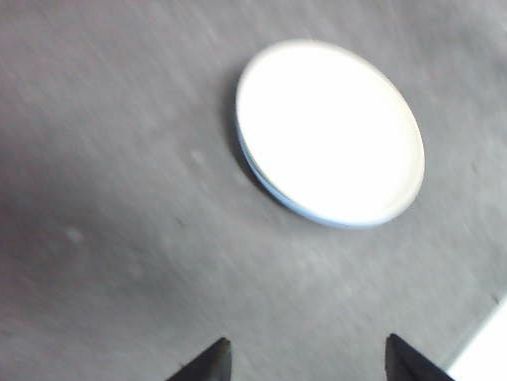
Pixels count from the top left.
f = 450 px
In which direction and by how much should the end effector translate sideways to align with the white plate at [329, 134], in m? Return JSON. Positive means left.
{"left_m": -0.020}
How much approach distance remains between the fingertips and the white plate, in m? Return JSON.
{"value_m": 0.381}
